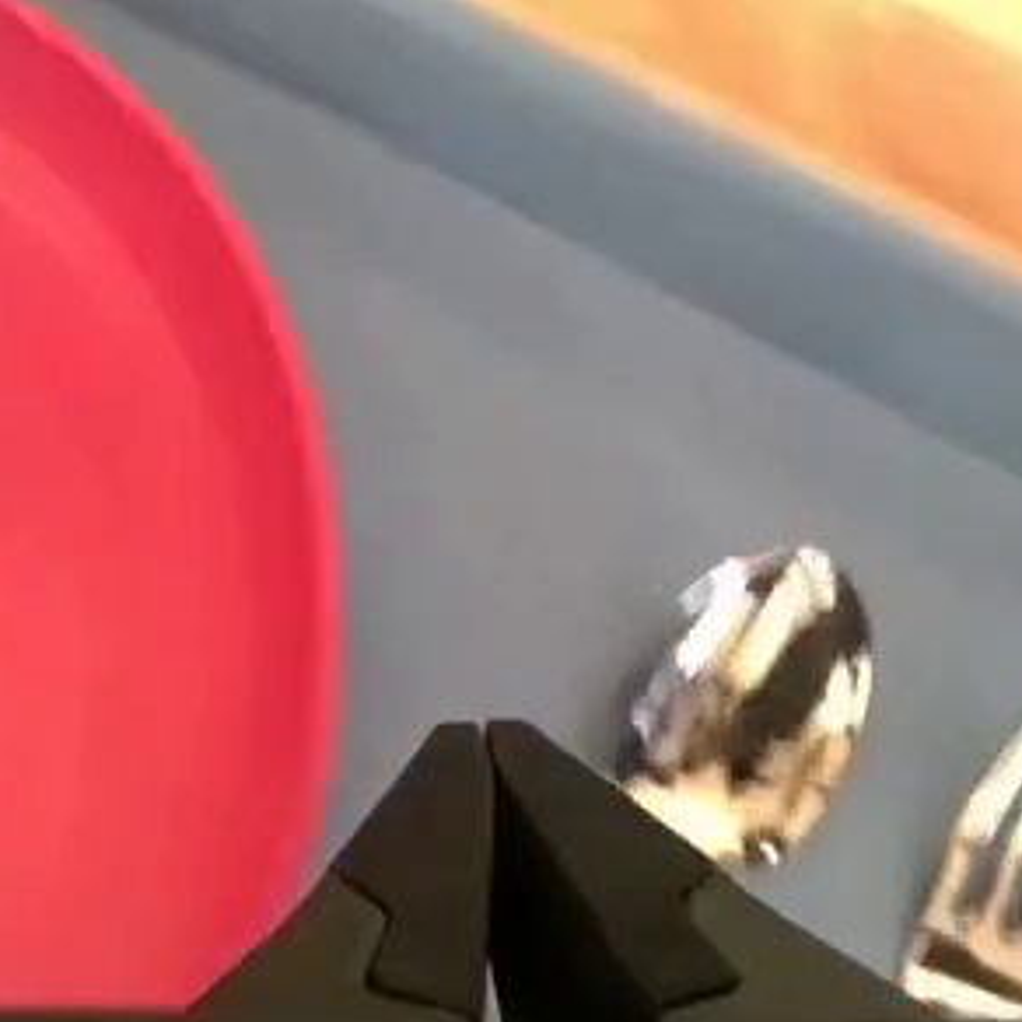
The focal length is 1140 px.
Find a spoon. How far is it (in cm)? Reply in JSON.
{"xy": [750, 684], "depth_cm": 16.5}
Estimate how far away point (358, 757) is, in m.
0.176
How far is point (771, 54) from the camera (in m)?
0.233
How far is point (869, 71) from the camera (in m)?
0.232
